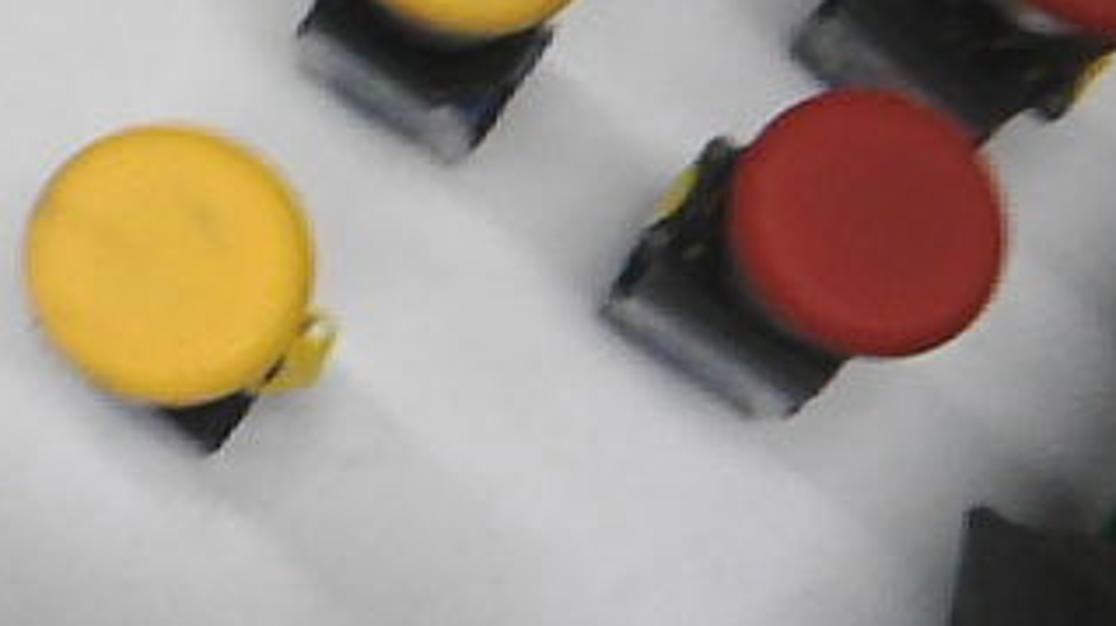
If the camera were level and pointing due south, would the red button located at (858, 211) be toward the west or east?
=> West.
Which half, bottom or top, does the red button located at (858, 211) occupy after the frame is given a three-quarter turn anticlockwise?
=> Bottom.
